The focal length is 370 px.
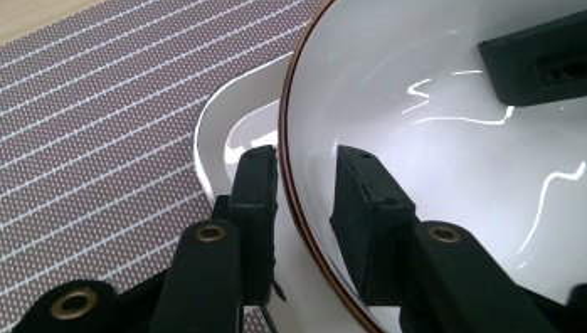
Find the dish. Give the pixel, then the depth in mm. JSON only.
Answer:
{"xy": [217, 132], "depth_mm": 145}

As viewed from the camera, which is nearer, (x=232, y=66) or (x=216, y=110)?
(x=216, y=110)

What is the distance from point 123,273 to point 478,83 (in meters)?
0.143

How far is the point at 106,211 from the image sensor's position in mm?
143

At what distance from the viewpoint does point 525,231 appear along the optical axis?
13.0 centimetres

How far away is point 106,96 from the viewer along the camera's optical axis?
0.161 m

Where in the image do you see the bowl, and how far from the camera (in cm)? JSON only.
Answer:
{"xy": [458, 126], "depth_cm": 13.0}

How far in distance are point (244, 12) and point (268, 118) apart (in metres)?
0.061

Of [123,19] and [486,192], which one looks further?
[123,19]

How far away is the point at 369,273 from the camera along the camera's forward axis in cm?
7.3

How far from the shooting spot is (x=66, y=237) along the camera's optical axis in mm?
140

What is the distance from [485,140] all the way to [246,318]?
0.105m

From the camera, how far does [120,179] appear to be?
148 millimetres

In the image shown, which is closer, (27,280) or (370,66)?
(370,66)

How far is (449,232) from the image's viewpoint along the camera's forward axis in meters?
0.068

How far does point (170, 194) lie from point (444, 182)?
0.104 metres

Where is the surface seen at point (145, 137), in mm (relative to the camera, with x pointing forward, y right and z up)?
(154, -64, 13)

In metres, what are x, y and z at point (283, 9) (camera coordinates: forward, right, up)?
(0.177, -0.005, 0.077)

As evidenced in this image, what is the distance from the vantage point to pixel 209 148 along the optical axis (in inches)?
5.52
